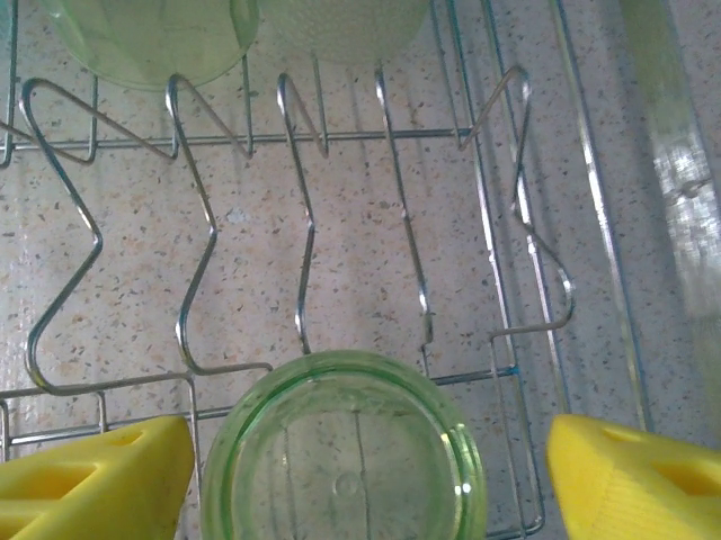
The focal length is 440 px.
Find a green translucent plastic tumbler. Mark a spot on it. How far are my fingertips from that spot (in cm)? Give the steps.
Where the fingertips would meet: pixel (368, 438), depth: about 9.3 cm
Green translucent plastic tumbler: pixel (133, 42), depth: about 16.5 cm
Forward = object depth - fingertip depth = 16.5 - 9.3 = 7.2 cm
Right of the fingertips: about -8.8 cm
Down from the fingertips: about -12.3 cm
Straight-line distance = sqrt(forward^2 + right^2 + down^2) = sqrt(7.2^2 + (-8.8)^2 + (-12.3)^2) = 16.8 cm
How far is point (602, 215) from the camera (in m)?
0.24
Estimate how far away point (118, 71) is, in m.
0.17
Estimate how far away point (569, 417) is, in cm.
8.6
